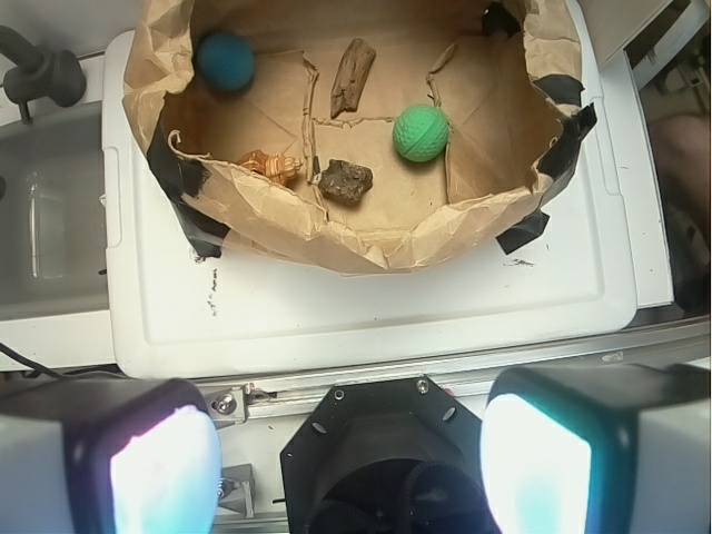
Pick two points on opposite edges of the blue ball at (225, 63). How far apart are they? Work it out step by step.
True span ≈ 4.1 cm
Edges: (225, 32), (225, 90)
Apparent span = 90 − 32 = 58 px
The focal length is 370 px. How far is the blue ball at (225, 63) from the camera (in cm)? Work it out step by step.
Depth = focal length × true span / apparent span = 370 × 4.1 / 58 = 26.2 cm
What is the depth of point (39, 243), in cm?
29.6
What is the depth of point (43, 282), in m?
0.29
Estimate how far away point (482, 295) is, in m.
0.28
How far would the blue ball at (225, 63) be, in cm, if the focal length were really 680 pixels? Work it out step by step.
Depth = focal length × true span / apparent span = 680 × 4.1 / 58 = 48.1 cm
